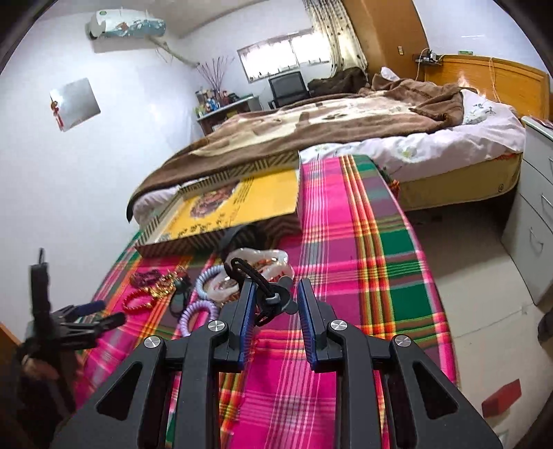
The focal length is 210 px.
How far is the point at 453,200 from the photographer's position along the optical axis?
548 millimetres

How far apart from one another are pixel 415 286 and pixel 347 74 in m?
2.58

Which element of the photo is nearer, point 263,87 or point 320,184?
point 320,184

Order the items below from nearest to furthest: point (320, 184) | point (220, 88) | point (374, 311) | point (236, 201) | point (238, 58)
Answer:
point (374, 311) < point (320, 184) < point (236, 201) < point (238, 58) < point (220, 88)

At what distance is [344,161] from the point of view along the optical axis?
408 millimetres

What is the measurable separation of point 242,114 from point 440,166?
180.9 cm

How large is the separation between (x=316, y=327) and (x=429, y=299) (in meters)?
0.15

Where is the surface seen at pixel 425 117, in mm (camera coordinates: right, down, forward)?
(657, -499, 656)

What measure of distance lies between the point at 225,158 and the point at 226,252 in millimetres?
732

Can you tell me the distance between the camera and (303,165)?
0.45 m

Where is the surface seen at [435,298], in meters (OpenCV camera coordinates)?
(0.147, 0.061, 0.147)

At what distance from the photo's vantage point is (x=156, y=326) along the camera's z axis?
0.750 ft

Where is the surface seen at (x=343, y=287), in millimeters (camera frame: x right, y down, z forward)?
(67, 55, 197)

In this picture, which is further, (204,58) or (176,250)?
(204,58)

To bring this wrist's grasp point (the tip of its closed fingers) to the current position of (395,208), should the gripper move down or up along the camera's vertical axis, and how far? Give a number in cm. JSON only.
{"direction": "up", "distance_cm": 6.9}

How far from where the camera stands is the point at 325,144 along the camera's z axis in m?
0.67

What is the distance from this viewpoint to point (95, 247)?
1.07 meters

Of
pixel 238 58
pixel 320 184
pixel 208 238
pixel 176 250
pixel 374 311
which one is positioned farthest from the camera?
pixel 238 58

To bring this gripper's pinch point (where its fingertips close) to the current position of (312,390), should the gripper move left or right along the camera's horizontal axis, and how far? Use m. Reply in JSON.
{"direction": "right", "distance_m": 0.028}

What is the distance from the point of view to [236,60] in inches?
83.52

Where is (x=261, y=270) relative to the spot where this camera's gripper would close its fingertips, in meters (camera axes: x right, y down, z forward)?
(-0.014, 0.001, 0.073)

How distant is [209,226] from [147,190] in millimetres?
662

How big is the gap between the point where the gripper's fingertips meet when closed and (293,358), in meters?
0.08

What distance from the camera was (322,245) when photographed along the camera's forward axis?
253mm

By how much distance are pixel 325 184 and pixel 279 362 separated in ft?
0.95

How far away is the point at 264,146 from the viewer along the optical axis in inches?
32.46
